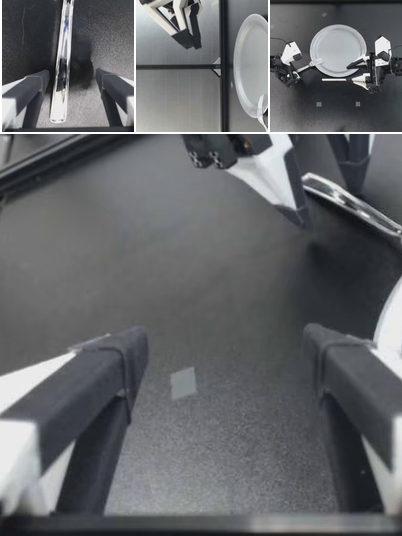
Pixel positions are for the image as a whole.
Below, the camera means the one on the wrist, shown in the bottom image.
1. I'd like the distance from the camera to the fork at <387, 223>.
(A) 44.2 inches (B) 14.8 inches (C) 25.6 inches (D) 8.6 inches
B
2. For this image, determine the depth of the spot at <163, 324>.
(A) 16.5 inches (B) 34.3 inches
A
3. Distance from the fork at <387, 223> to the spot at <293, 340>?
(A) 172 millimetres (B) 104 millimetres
B
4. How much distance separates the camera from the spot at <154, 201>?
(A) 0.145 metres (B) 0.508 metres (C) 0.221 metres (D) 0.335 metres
B
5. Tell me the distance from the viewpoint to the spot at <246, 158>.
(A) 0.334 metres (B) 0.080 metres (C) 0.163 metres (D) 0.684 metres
A
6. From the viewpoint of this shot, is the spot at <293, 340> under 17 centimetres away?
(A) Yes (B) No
B
